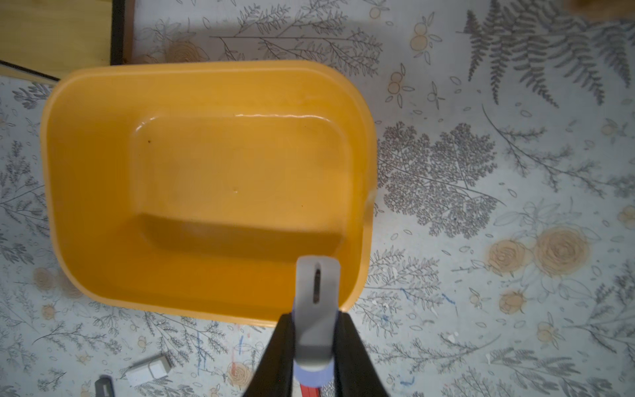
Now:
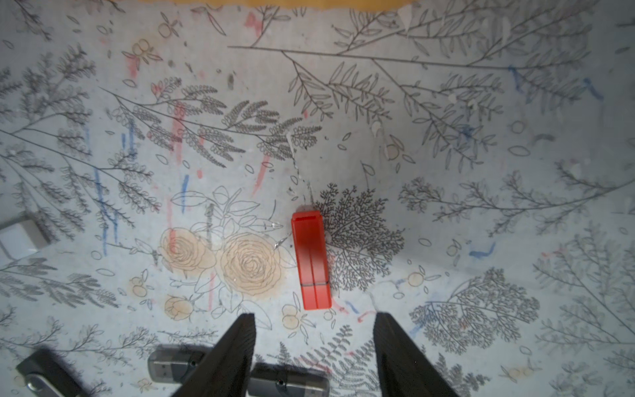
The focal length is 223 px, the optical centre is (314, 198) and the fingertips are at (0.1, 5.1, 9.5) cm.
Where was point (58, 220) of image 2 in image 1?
[176, 356]
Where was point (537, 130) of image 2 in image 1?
[423, 318]
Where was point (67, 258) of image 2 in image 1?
[178, 375]
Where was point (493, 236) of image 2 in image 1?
[412, 373]
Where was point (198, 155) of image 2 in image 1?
[248, 326]
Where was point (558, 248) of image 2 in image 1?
[453, 381]
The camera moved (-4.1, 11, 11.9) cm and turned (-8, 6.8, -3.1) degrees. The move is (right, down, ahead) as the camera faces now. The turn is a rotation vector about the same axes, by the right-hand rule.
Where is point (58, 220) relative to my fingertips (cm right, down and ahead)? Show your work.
In image 1: (176, 356)
Lens distortion: small, but non-square pixels can throw off triangulation
Estimated depth ~ 13.3 cm
Right of the camera = (x - centre x) * depth / focal length = (58 - 314) * 13.3 / 223 = -15.3 cm
Down from the camera = (y - centre y) * depth / focal length = (220 - 198) * 13.3 / 223 = 1.3 cm
From the fingertips = (right, down, depth) - fingertips = (-15.3, 1.3, 13.3) - (0.1, 5.1, 9.5) = (-15.4, -3.8, 3.8) cm
Between the fingers? no
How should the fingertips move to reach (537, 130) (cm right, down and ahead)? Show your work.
In image 1: (423, 318)
Lens distortion: small
Without the rotation = (423, 318) rotated by (8, -6.8, 3.1) degrees = (381, 280)
Parallax in x = 381 - 537 = -156 px
Pixels from centre = 381 - 314 = 67 px
Depth = (focal length * move right - pixels from centre * move ahead) / parallax = (223 * (-4.1) - 67 * 11.9) / (-156) = (-914.3 - 797.3) / (-156) = -1711.6 / (-156) = 11.0 cm
Right of the camera ~ 11.1 cm
Down from the camera ~ -3.1 cm
From the fingertips = (right, down, depth) - fingertips = (11.1, -3.1, 11.0) - (0.1, 5.1, 9.5) = (11.0, -8.2, 1.5) cm
Between the fingers? no
